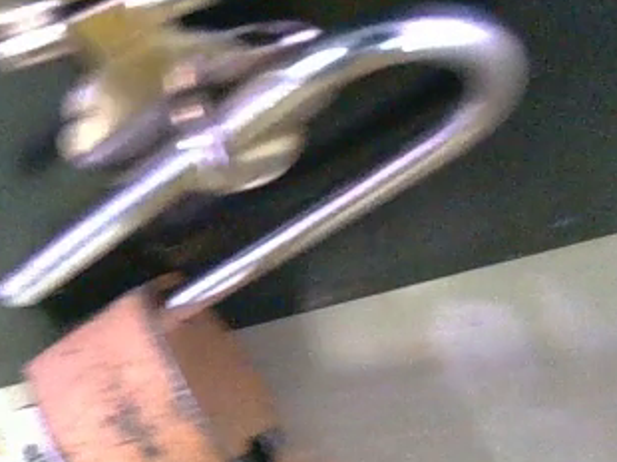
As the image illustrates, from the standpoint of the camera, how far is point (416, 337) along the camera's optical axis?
0.364 feet

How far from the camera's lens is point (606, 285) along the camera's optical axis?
0.106 metres

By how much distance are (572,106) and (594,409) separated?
0.147ft

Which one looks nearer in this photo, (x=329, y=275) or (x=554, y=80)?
(x=554, y=80)

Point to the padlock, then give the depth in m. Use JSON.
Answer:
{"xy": [138, 413], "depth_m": 0.088}

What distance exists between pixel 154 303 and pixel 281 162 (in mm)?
32

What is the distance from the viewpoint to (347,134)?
0.235ft

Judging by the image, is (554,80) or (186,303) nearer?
(554,80)

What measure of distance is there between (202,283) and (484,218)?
0.113ft

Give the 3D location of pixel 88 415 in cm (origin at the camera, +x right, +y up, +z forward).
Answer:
(-2.5, -2.1, 9.1)

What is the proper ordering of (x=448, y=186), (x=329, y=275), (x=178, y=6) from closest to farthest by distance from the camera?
1. (x=178, y=6)
2. (x=448, y=186)
3. (x=329, y=275)

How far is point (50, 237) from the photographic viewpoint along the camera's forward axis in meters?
0.080

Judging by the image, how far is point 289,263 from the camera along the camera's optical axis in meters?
0.098

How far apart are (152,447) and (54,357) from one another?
0.054 ft

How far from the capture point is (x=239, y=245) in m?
0.088

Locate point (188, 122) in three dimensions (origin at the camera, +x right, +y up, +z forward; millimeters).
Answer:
(-9, 9, 61)

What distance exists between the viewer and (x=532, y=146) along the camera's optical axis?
79mm

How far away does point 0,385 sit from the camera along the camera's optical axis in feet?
0.412
